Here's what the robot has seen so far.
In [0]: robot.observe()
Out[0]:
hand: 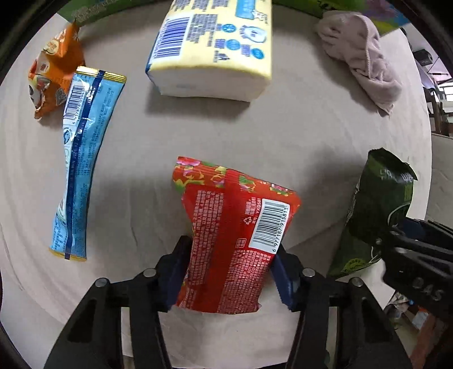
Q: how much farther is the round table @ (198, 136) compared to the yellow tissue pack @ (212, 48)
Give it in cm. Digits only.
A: 3.9
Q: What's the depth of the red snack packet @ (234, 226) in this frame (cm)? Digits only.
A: 8.7
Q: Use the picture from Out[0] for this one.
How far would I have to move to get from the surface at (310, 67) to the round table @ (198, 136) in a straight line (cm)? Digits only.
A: 9.5
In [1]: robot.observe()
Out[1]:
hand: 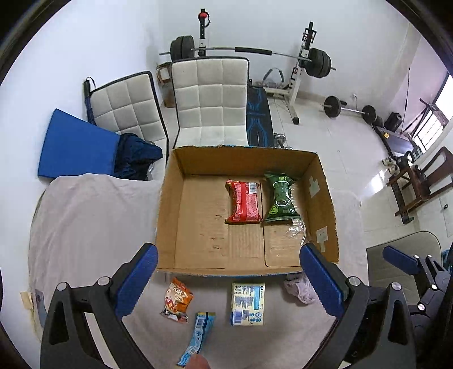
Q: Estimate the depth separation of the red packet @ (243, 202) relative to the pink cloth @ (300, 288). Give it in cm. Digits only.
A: 9.5
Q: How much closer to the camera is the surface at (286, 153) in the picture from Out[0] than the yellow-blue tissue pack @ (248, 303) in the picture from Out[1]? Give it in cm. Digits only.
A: 20.0
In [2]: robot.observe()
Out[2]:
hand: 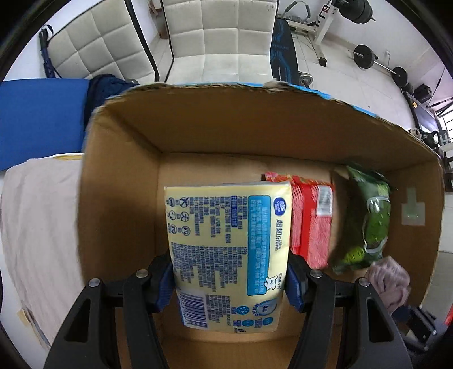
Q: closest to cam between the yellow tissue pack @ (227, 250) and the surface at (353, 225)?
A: yellow tissue pack @ (227, 250)
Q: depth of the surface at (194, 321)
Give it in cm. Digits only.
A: 8.4
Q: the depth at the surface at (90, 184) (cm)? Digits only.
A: 8.6
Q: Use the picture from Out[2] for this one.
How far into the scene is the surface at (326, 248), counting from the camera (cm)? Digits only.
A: 14.6
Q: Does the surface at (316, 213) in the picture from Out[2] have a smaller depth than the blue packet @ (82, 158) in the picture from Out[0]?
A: no
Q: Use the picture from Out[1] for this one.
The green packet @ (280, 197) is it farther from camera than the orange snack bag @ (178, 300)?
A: yes
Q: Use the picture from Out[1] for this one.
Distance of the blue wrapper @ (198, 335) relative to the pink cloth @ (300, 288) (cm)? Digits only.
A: 24.5
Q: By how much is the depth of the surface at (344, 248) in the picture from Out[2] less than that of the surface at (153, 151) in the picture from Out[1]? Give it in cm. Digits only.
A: 68.4
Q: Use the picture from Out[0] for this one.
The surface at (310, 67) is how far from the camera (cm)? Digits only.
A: 8.9
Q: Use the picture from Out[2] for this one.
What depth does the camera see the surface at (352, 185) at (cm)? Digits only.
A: 15.3
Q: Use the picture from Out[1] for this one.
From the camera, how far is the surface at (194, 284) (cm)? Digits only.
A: 34.4
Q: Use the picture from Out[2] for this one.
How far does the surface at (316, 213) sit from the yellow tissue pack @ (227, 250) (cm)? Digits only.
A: 10.9
